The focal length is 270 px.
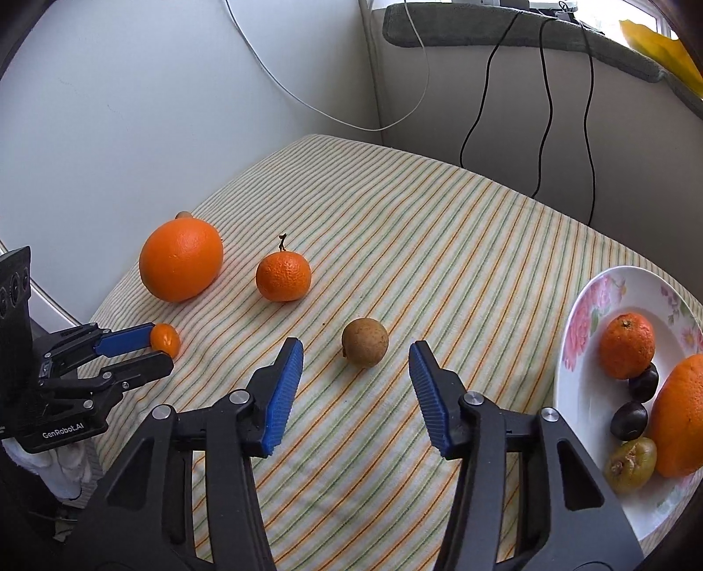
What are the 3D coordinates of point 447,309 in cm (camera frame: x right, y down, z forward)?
(5.9, 2.0, 15.9)

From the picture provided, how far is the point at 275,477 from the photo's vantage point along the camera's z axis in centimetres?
11.0

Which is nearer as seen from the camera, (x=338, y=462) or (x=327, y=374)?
(x=338, y=462)

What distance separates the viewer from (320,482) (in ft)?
0.350

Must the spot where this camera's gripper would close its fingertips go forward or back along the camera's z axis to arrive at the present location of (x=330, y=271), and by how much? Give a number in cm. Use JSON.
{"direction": "forward", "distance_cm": 6.6}

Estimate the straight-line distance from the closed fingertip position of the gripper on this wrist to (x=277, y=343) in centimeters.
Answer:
6.1

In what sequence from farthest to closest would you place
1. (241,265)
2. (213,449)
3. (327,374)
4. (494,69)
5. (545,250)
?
(494,69) → (241,265) → (545,250) → (327,374) → (213,449)

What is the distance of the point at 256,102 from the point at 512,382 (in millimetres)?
402

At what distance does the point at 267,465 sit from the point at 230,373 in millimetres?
64

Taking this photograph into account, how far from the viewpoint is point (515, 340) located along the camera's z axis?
137 millimetres

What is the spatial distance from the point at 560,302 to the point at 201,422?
0.204 meters

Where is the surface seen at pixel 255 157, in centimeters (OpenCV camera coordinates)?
(-13.6, -16.9, 33.8)

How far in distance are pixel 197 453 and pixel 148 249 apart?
0.150 metres

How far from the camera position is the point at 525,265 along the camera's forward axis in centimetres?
16.6

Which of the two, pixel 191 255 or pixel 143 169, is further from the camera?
pixel 143 169

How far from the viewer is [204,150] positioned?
27.6 cm

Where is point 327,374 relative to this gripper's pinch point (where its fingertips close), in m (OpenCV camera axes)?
(-0.015, 0.019, 0.018)

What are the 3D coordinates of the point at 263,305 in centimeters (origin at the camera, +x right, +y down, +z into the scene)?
(-6.4, 2.0, 18.6)

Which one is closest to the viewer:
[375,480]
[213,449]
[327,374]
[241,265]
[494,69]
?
[213,449]

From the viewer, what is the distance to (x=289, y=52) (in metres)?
0.274

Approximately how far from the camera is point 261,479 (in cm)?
10.9

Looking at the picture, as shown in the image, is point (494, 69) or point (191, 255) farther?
point (494, 69)

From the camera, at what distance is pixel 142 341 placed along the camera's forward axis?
16.0 cm

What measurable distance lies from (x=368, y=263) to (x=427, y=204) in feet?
0.253

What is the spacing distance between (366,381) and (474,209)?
0.528 ft

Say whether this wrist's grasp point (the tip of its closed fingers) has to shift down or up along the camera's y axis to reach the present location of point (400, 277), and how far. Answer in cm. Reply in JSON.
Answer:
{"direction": "up", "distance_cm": 3.6}

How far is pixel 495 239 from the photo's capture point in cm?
18.5
